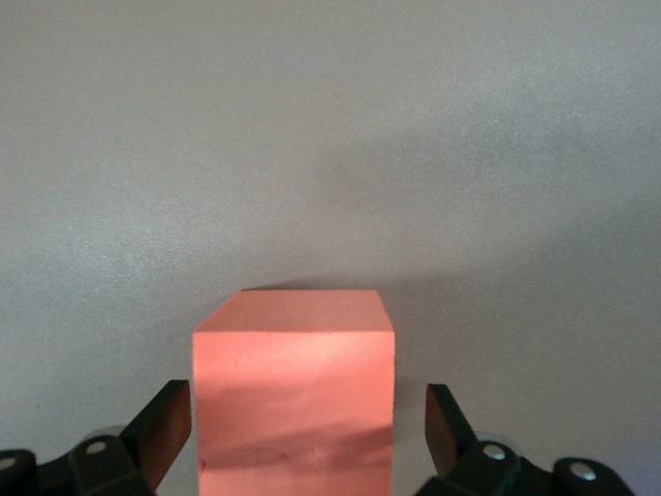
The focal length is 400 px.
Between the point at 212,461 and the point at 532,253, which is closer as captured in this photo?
the point at 212,461

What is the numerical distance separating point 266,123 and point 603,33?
0.144m

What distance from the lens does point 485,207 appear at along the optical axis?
0.172 m

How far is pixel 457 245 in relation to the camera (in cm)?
17.4

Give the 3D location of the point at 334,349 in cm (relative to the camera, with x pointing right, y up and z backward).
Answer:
(0.0, -2.9, -12.1)

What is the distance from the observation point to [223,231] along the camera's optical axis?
0.175m

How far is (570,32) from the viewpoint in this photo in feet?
0.536

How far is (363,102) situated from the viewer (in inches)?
6.61

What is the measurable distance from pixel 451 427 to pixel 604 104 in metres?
0.146

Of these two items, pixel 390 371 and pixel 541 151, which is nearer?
pixel 390 371

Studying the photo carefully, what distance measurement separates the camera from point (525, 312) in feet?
0.581

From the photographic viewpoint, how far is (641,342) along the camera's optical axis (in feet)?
0.584

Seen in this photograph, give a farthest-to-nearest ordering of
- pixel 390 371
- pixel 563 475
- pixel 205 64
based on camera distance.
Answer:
pixel 205 64, pixel 390 371, pixel 563 475

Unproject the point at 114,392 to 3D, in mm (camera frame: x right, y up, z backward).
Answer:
(-102, -65, -184)

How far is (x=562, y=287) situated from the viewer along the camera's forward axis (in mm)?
176

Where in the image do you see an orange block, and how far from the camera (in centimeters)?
[294,397], 12.3 centimeters

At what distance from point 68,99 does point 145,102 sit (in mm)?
33

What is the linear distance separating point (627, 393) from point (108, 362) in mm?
238
